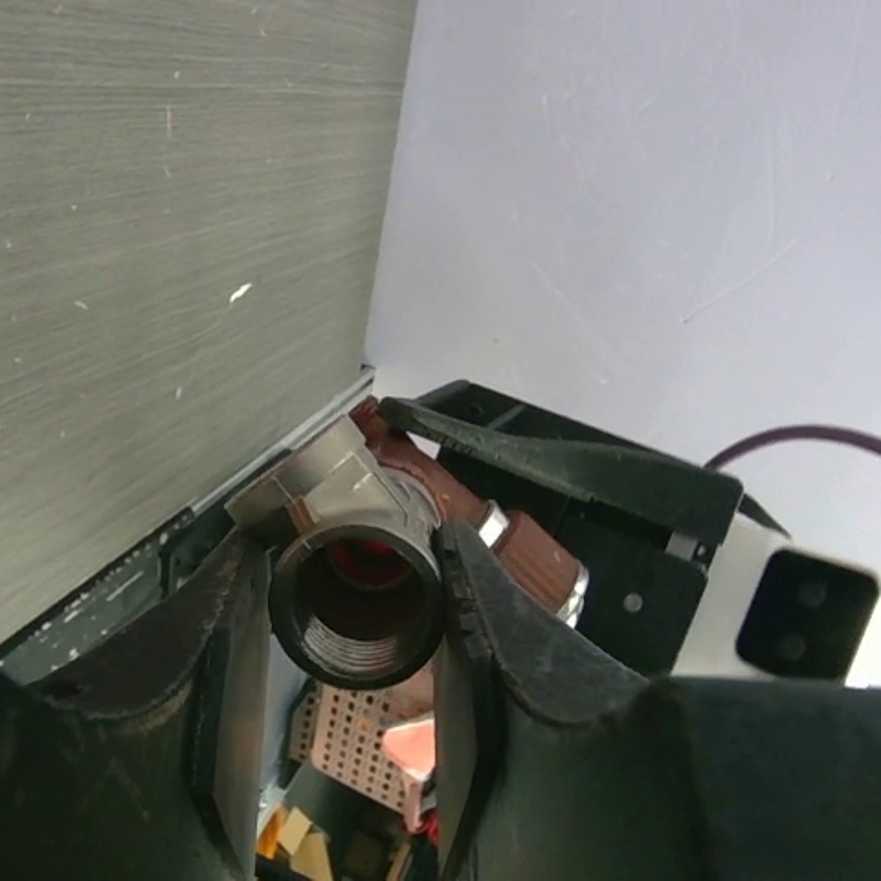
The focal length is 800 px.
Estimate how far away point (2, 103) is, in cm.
32.7
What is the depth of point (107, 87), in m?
0.379
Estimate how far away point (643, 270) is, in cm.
74.0
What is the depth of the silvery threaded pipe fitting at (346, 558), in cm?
13.1
